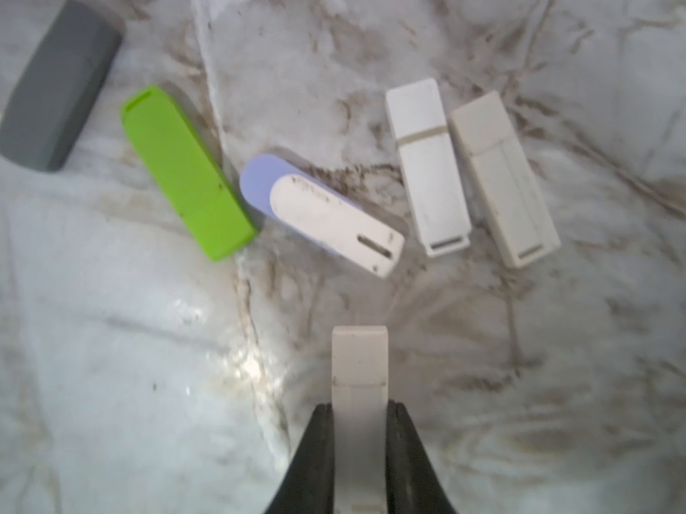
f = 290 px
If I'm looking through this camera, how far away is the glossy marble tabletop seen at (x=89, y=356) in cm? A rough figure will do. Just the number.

11

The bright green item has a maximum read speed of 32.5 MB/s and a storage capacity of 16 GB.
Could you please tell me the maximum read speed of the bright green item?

The maximum read speed of the bright green item is 32.5 MB/s.

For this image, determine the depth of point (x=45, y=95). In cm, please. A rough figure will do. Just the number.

10

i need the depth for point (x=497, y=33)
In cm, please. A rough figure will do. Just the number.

10

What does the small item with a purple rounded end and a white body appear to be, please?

It appears to be a USB flash drive.

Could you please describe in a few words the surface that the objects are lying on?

A glossy, veined marble surface

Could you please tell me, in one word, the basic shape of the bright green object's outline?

Rectangular

